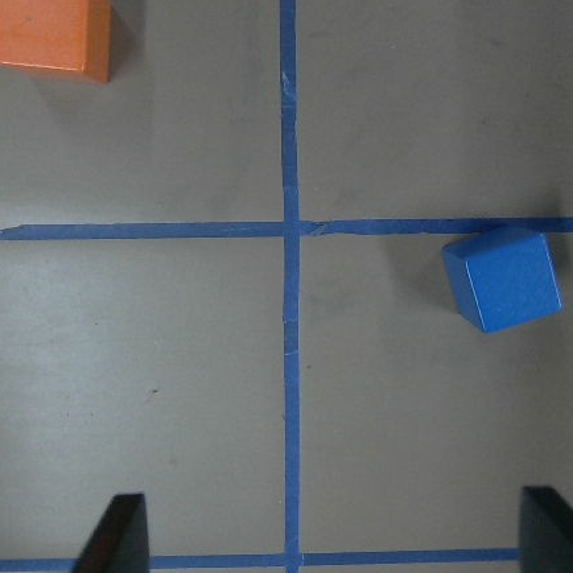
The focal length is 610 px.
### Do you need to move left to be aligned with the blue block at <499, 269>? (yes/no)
no

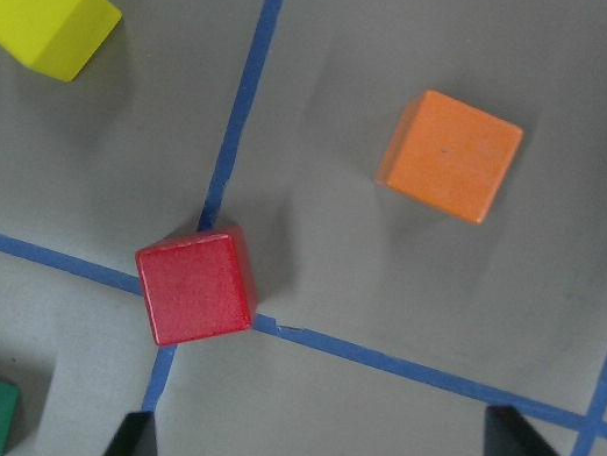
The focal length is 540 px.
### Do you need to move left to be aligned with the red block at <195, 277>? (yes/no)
yes

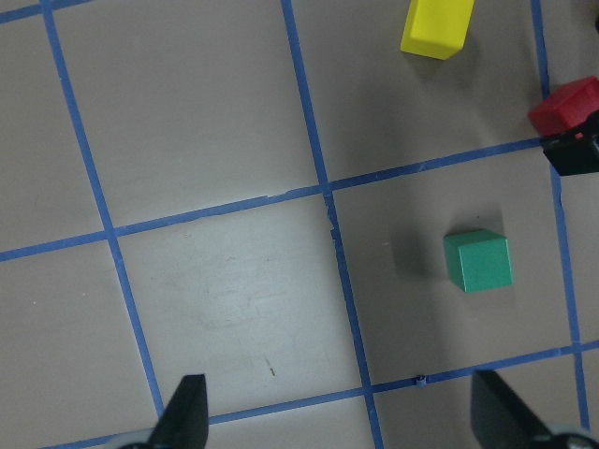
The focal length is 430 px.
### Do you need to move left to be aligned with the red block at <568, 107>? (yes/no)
no

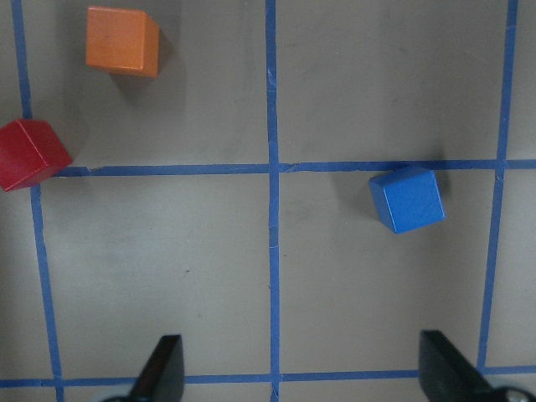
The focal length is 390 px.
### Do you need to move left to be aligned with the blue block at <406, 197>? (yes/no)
no

